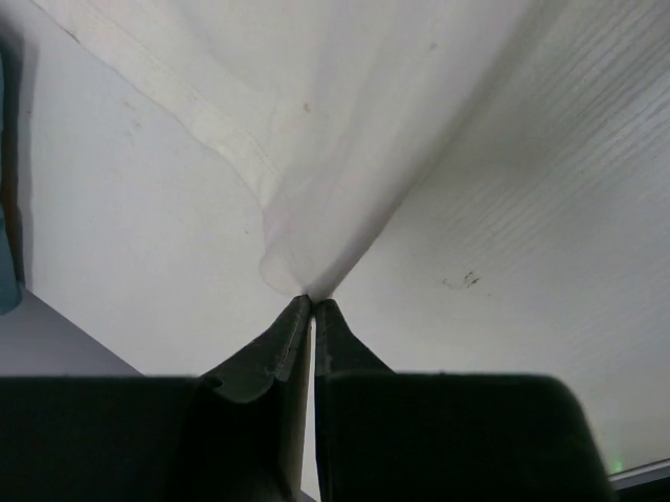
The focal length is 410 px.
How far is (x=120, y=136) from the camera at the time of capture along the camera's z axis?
223 millimetres

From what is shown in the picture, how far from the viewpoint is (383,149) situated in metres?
0.17

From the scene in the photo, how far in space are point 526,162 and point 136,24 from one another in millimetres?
178

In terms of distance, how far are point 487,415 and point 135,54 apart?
0.718 ft

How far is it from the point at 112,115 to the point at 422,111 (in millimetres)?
165

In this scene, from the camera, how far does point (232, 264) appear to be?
0.805 ft

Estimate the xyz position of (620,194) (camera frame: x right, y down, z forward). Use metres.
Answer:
(0.105, -0.023, 0.146)

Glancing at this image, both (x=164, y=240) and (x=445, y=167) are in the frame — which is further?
(x=164, y=240)

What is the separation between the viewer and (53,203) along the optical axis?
28.1 cm

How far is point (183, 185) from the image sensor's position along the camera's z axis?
0.741 feet

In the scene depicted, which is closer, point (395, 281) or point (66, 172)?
point (395, 281)

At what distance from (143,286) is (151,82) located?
0.498 feet

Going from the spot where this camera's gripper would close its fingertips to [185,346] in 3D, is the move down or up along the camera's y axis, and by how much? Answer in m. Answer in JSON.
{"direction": "down", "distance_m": 0.052}

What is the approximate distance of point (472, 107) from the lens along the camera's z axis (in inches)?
5.87

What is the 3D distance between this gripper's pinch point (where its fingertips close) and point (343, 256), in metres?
0.06

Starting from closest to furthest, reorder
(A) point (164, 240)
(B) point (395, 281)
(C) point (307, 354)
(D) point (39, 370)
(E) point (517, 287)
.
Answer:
(C) point (307, 354) → (E) point (517, 287) → (B) point (395, 281) → (A) point (164, 240) → (D) point (39, 370)

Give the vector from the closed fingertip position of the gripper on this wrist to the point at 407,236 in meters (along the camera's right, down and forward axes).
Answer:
(0.041, -0.027, 0.040)

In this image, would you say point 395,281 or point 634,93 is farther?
point 395,281

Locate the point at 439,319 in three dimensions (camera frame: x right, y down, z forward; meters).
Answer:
(0.056, 0.032, 0.209)

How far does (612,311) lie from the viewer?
0.562ft

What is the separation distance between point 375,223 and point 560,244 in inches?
3.07

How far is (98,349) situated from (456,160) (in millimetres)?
367

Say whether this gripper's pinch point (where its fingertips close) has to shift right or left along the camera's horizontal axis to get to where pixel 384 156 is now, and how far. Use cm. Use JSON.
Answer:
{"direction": "right", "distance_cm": 2.8}

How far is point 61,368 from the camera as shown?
1.285ft

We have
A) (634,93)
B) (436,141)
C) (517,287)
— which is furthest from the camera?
(517,287)

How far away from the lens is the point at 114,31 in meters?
0.19

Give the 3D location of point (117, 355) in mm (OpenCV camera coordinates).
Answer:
(-195, 90, 372)
